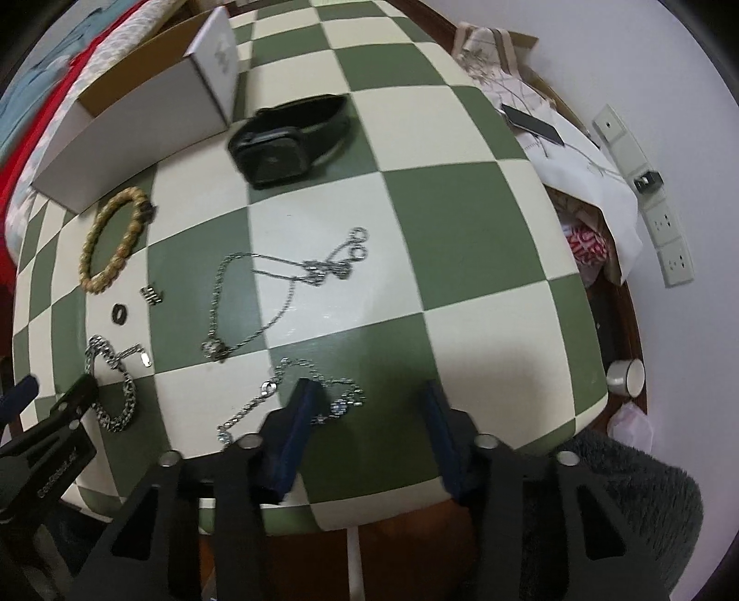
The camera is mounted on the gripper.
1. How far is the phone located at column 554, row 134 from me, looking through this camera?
Around 44.1 cm
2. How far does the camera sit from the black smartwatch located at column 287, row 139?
Around 11.4 cm
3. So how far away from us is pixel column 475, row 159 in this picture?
Around 14.7 cm
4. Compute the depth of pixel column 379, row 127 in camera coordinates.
Around 15.0 cm
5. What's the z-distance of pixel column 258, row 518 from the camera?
Around 5.2 cm
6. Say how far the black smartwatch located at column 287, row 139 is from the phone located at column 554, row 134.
Around 64.5 cm
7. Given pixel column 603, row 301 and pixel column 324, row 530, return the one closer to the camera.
Pixel column 324, row 530
